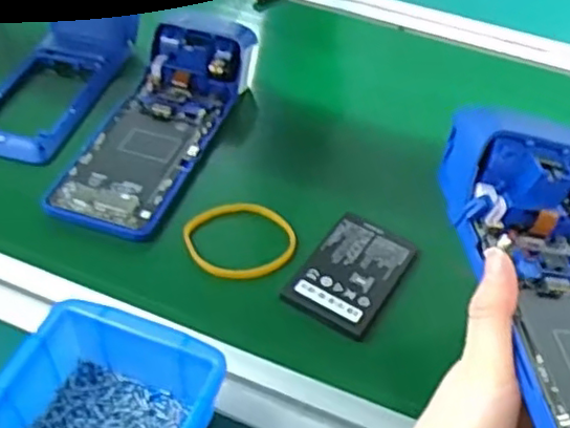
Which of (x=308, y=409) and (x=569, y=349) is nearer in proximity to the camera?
(x=569, y=349)

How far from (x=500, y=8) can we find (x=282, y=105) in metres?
0.421

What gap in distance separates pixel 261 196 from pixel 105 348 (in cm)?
17.8

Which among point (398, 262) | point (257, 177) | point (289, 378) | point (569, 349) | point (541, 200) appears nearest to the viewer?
point (569, 349)

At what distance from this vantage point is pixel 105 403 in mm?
370

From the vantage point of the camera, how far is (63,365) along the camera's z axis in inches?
14.89

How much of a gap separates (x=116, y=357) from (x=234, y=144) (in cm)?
23.5

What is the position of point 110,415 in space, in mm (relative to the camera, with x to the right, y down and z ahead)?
(-93, 107, 366)

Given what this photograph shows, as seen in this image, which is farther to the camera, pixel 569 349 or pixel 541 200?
pixel 541 200

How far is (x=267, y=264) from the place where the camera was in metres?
0.459

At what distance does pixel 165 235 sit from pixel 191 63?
0.166 meters

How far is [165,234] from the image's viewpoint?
47.3 cm

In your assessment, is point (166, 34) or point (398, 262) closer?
point (398, 262)

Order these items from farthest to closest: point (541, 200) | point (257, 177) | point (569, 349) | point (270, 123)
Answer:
point (270, 123), point (257, 177), point (541, 200), point (569, 349)

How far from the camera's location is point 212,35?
0.560 metres

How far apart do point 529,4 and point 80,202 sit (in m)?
0.662

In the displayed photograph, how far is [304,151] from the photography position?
1.835ft

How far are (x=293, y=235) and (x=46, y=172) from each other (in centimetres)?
19.3

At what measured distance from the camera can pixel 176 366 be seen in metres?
0.360

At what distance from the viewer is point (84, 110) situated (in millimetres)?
559

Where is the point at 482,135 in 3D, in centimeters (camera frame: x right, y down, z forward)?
(10.6, -4.2, 36.4)

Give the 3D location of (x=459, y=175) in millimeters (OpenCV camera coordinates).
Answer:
(94, -21, 367)

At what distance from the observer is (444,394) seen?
1.026 ft
